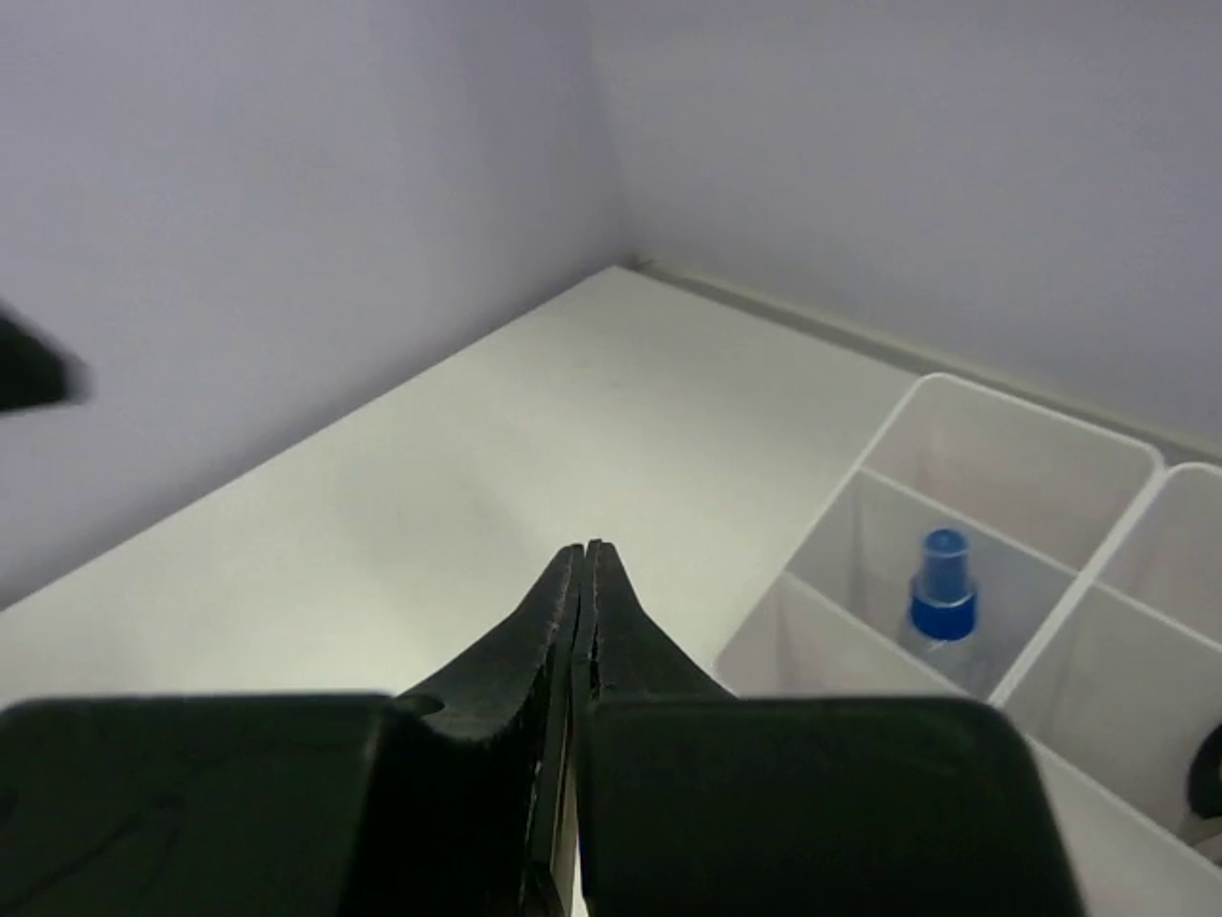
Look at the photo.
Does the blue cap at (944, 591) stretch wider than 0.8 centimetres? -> yes
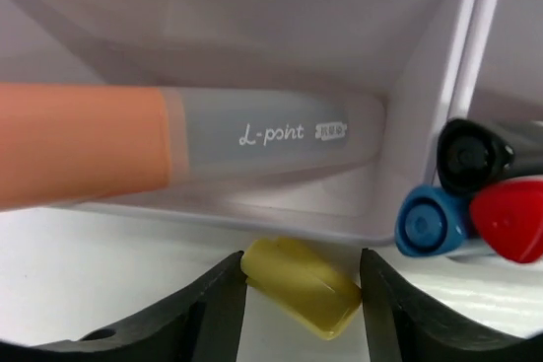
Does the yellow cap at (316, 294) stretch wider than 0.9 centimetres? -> yes
